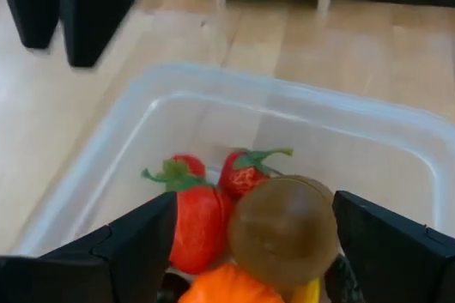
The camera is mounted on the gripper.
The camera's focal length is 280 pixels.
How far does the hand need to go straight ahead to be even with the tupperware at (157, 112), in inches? 2.5 in.
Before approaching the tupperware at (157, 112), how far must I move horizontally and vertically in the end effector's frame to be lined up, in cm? Left by 5.1 cm, then up by 2.5 cm.
